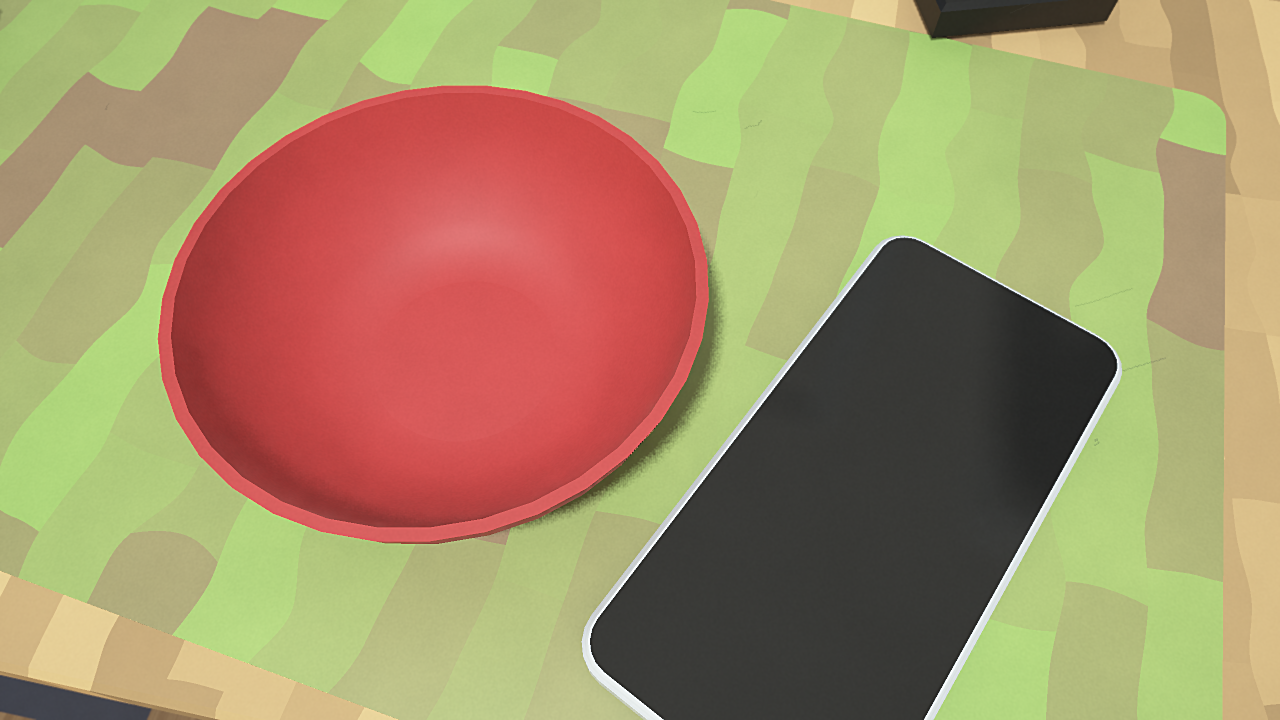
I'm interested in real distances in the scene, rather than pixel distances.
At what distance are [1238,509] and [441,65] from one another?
28.1 cm

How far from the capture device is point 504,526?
185mm

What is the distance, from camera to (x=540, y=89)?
0.305 meters

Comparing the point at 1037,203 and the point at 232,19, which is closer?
the point at 1037,203

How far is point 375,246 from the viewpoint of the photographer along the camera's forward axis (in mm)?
258

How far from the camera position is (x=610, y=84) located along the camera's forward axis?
306 millimetres

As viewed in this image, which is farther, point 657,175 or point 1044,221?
point 1044,221

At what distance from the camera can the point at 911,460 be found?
228 millimetres

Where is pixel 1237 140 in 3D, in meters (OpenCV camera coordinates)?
(0.201, -0.074, 0.294)

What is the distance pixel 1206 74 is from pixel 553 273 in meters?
0.243

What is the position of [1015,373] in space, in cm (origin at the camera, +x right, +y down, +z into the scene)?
(10.3, 0.4, 24.1)

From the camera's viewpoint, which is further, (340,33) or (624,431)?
(340,33)

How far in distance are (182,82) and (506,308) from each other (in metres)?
0.155

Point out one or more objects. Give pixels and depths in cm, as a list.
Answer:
- phone [860, 506]: 22.2 cm

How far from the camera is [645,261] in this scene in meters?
0.241

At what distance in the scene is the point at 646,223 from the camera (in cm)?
24.0

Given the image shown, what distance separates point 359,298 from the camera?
0.837ft

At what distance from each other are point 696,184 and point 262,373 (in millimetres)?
143
